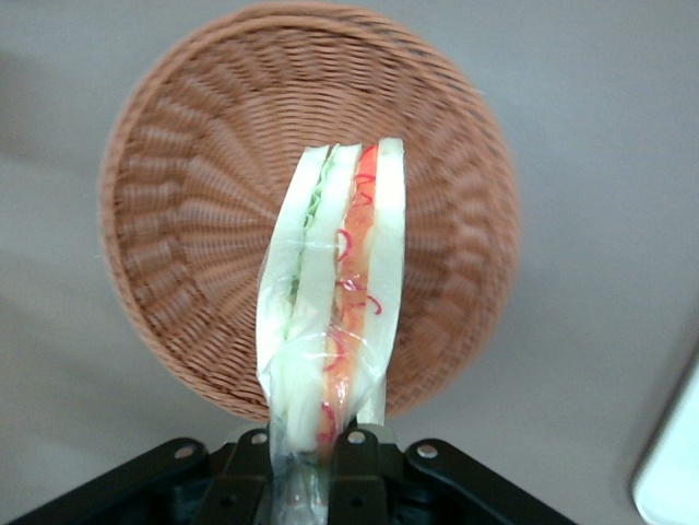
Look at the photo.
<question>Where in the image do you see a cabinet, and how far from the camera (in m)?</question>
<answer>not in the image</answer>
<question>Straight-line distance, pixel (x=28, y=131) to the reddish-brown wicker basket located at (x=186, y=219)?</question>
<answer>approximately 0.158 meters</answer>
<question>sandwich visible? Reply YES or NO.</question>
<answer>YES</answer>
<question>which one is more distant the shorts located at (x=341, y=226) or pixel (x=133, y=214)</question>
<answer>no shorts visible</answer>
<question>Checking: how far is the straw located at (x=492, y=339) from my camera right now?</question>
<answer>not in this picture</answer>
